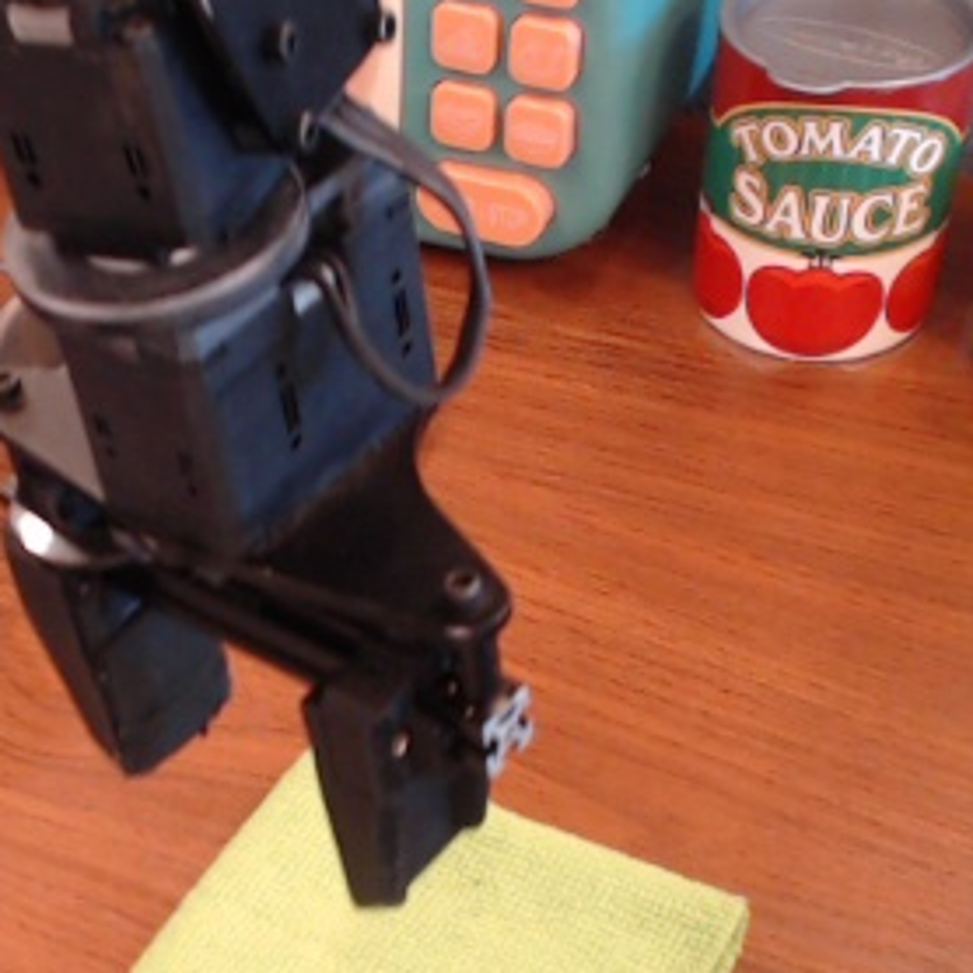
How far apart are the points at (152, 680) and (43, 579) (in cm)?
3.1
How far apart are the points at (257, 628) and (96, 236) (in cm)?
6.9
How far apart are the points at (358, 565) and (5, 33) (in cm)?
8.3
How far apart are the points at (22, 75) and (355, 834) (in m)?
0.119
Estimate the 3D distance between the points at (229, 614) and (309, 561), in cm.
3.0
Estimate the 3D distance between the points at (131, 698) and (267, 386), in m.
0.082
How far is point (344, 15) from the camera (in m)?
0.268
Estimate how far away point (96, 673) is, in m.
0.344
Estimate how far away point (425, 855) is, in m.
0.332
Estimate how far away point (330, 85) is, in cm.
26.8
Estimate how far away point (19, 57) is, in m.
0.255
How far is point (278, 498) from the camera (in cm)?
29.8
